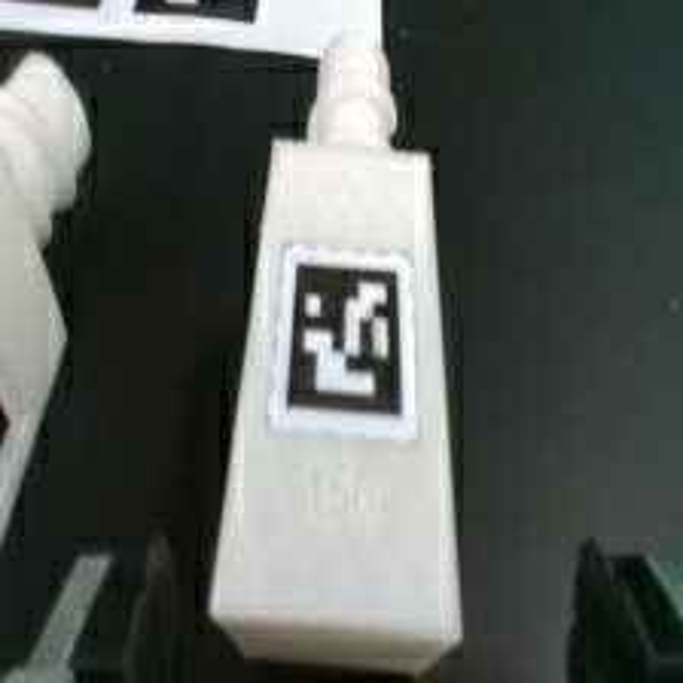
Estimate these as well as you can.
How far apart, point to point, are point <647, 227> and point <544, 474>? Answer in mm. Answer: 71
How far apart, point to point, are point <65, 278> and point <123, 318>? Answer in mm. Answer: 20
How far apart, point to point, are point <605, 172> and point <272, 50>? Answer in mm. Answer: 121
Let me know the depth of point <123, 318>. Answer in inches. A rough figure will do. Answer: 5
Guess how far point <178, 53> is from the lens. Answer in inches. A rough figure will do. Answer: 7
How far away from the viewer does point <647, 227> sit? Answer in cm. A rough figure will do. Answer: 15
